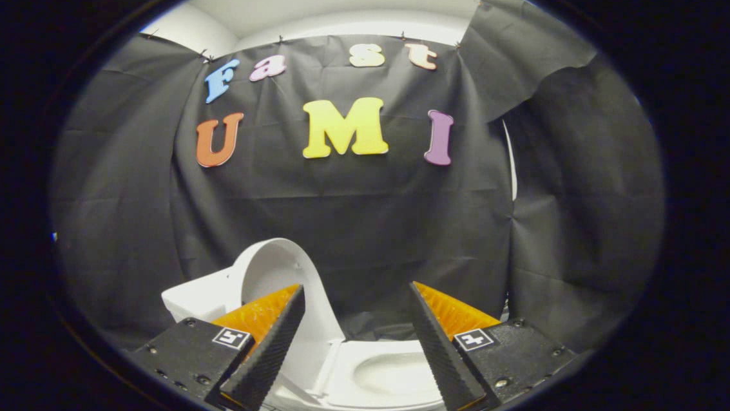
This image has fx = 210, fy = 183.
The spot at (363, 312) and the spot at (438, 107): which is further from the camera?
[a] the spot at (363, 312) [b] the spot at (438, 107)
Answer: a
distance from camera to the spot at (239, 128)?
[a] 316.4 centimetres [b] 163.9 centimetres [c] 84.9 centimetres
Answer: c
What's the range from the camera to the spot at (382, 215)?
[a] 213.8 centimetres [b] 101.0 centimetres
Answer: b
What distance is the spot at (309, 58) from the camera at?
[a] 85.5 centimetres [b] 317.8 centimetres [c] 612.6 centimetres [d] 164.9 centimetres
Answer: a
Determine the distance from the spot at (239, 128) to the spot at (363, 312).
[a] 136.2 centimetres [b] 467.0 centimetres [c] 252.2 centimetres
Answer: a
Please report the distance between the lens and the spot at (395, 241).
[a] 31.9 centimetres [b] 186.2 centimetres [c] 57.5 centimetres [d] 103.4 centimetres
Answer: d
